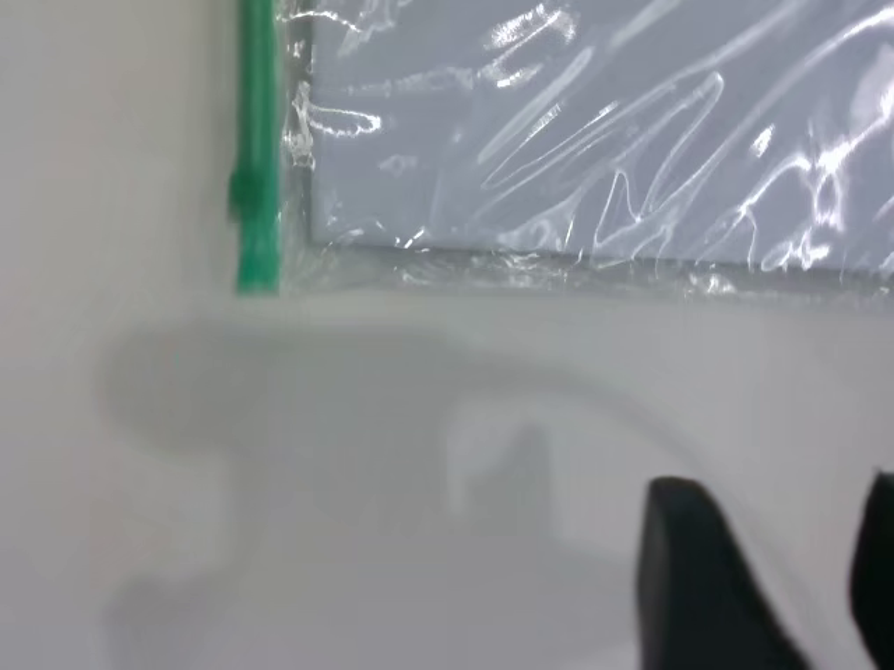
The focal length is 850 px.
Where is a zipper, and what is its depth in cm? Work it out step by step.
Pixel: (254, 126)
Edge pixels: (238, 147), (278, 147)
Size in pixels = 278 − 238 = 40 px
True size ≈ 1.1 cm
Depth = focal length × true size / size in pixels = 850 × 1.1 / 40 = 23.4 cm
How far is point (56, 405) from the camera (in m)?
0.224
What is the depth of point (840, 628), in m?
0.270
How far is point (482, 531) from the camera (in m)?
0.247
